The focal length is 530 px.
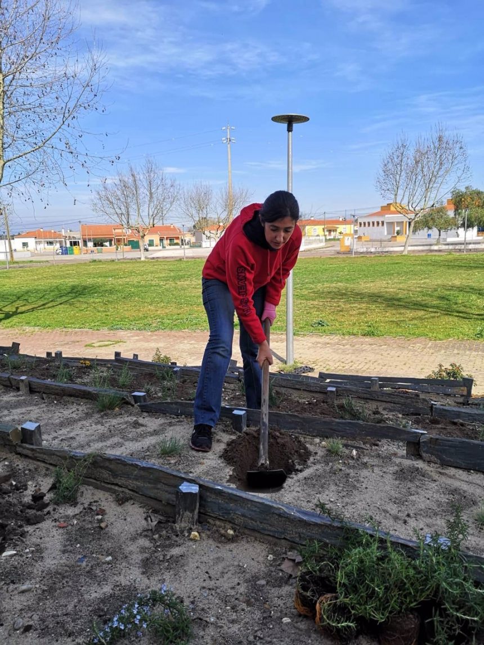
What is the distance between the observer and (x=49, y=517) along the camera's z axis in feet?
8.79

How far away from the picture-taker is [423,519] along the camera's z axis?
2.57 meters

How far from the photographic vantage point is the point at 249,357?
3838 mm

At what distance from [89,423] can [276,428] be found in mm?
1429

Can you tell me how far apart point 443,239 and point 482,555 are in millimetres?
73140

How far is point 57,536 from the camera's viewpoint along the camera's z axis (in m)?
2.52

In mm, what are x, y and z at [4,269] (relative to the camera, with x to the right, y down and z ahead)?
(-18160, -4050, 40312)

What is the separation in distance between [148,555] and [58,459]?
99cm

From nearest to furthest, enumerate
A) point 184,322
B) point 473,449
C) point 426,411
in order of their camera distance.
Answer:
point 473,449
point 426,411
point 184,322

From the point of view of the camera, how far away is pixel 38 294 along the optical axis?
63.8 ft

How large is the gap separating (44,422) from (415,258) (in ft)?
117

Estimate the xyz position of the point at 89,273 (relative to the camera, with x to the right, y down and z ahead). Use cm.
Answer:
(-921, -299, 3184)

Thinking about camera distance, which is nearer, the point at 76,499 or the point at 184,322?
the point at 76,499

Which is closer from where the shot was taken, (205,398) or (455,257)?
(205,398)

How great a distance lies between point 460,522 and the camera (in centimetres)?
215

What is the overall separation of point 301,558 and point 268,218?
173 cm

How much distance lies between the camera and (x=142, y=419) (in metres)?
4.04

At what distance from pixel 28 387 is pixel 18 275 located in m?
28.9

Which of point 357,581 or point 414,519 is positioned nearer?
point 357,581

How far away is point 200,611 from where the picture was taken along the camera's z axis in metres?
2.00

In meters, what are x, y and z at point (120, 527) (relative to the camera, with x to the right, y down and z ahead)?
(-0.60, 1.00, 2.58)

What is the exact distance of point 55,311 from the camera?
1488cm

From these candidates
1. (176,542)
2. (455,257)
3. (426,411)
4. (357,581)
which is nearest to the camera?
(357,581)
